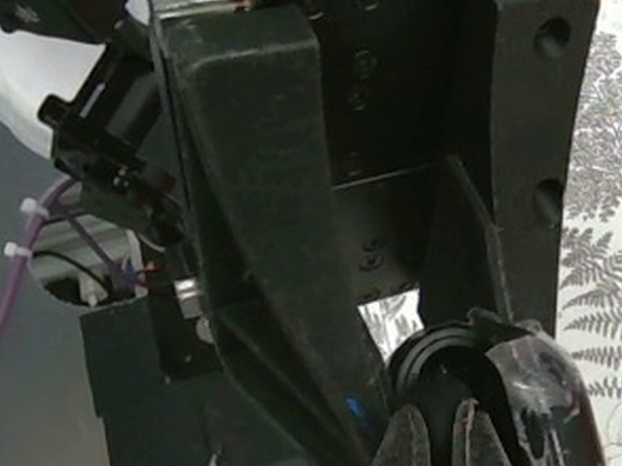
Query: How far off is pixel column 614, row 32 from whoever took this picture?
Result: 535 millimeters.
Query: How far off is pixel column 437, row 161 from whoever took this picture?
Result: 180 millimeters.
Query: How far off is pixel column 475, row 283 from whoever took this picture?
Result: 171 millimeters.
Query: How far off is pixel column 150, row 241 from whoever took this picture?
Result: 505 millimeters.
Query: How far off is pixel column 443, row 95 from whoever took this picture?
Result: 167 millimeters.
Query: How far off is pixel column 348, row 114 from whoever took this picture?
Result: 164 millimeters.
